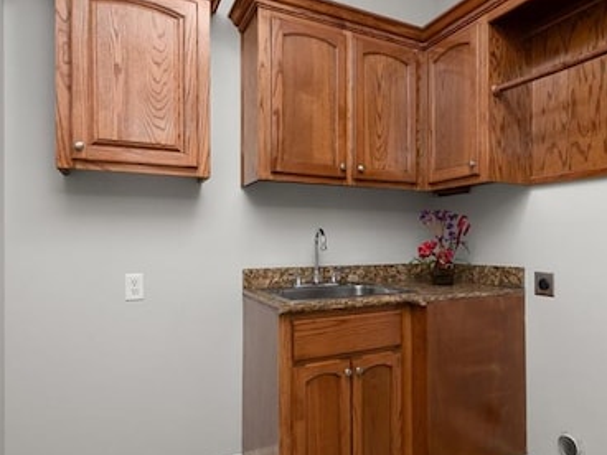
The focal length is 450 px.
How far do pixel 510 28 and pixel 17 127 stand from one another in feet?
7.23

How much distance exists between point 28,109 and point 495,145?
2004 millimetres

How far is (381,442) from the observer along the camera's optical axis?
6.31ft

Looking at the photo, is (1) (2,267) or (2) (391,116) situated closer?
(1) (2,267)

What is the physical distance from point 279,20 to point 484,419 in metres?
2.07

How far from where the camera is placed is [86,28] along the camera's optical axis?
6.29 feet

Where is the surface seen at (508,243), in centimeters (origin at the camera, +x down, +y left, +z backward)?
(8, -109, -224)

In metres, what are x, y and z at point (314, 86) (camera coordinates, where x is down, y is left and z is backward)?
(-0.66, -0.07, -2.19)

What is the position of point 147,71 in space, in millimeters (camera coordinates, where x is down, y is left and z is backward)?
(-625, 604, -1990)

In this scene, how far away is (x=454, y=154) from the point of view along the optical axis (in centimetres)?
220

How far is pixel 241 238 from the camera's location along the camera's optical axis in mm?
2357

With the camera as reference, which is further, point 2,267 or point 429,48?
point 429,48

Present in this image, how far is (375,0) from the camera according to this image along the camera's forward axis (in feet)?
8.97

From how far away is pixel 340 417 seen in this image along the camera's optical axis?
73.3 inches

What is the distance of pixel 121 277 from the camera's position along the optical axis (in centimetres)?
216

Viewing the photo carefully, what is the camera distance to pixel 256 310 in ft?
6.91

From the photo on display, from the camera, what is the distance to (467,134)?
6.95ft

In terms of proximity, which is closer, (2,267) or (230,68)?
(2,267)

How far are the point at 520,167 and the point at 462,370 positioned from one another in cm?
102

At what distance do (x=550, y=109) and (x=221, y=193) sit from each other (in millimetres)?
1637

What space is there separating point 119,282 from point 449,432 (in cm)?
161
